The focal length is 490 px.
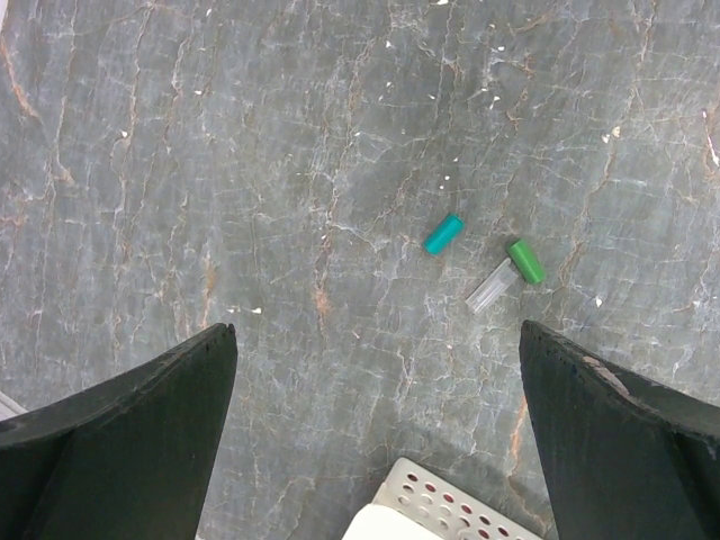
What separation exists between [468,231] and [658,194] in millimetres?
122

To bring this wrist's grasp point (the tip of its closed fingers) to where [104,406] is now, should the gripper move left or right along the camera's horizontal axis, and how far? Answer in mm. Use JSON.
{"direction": "left", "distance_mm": 50}

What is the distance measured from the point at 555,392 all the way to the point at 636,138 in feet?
0.814

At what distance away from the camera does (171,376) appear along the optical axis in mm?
104

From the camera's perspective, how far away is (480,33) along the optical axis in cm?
31.6

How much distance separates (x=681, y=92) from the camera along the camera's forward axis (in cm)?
28.5

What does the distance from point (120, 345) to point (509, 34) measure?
0.409 meters

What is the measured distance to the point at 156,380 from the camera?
0.328 feet

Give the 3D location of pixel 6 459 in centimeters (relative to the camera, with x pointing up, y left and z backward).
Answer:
(-2.3, 4.3, -6.0)

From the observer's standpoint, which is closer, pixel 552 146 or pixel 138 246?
pixel 552 146

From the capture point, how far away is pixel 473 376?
1.158 feet

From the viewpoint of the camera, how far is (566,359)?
4.29 inches

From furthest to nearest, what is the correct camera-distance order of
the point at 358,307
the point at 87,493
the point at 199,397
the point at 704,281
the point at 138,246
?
1. the point at 138,246
2. the point at 358,307
3. the point at 704,281
4. the point at 199,397
5. the point at 87,493

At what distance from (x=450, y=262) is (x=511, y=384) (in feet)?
0.322

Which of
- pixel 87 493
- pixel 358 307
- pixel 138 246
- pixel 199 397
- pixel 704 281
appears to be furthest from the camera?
pixel 138 246

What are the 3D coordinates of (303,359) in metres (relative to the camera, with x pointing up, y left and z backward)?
(-0.072, 0.045, -0.395)

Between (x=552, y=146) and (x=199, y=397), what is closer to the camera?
(x=199, y=397)

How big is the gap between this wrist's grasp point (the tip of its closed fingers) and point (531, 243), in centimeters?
21.3

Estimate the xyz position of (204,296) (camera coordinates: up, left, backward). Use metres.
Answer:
(-0.022, 0.130, -0.415)

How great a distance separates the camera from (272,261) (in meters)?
0.389

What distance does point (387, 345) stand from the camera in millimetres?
370

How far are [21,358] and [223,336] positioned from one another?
0.467 metres

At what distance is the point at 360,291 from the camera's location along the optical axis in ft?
1.214

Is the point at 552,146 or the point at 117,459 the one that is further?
the point at 552,146

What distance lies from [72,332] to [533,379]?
1.518ft

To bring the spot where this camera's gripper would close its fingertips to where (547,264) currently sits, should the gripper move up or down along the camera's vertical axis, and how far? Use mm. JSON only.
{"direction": "up", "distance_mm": 22}

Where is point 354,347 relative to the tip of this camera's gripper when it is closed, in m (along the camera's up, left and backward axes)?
(-0.041, 0.009, -0.230)
